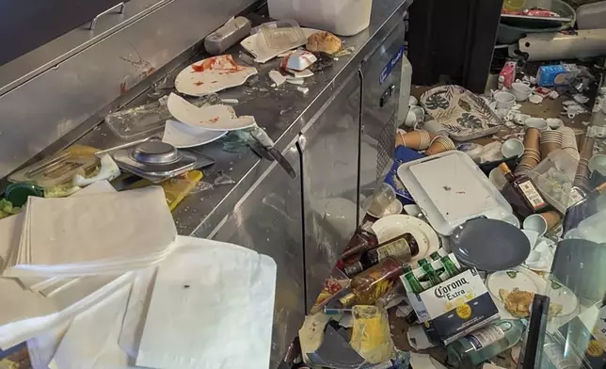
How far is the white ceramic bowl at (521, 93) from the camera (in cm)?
259.4
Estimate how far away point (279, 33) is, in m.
1.457
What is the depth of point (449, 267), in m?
1.652
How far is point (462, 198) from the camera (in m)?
2.039
